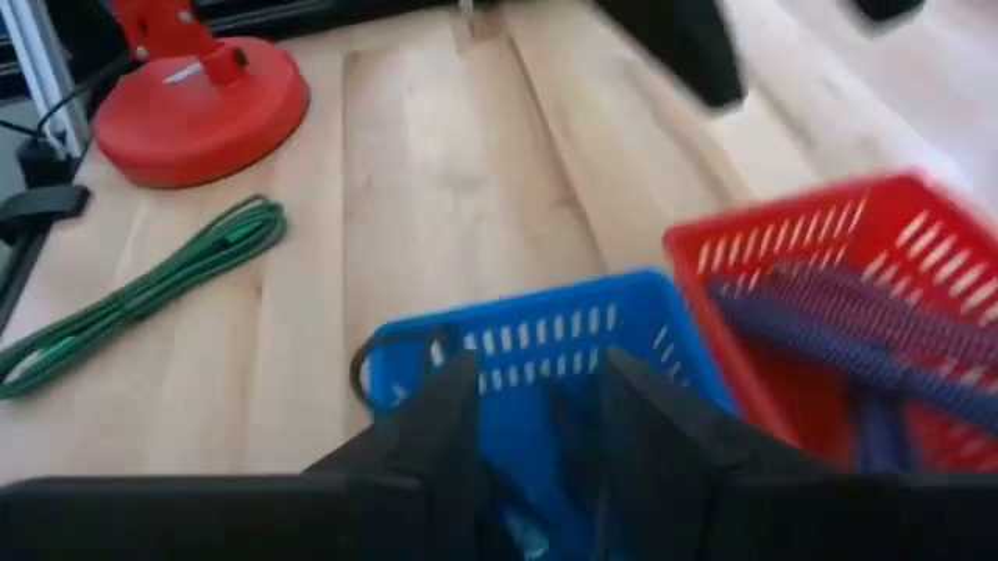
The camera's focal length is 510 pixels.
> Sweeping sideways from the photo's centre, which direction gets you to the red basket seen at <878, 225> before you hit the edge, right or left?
right
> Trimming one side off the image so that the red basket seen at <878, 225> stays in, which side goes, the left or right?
left
